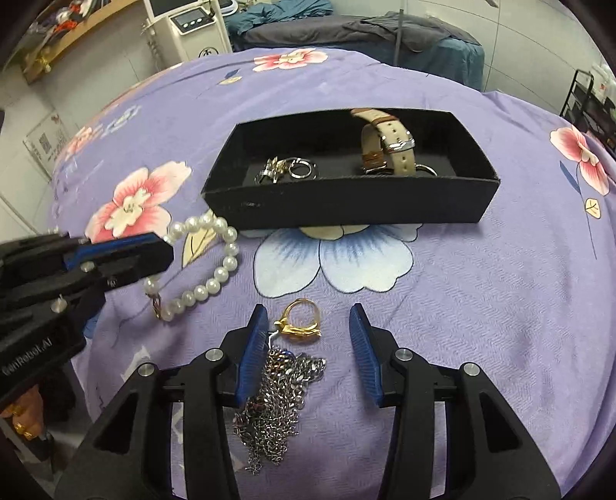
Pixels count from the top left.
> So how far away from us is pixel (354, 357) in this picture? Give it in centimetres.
11 cm
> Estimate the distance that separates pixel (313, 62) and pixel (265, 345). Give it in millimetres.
493 mm
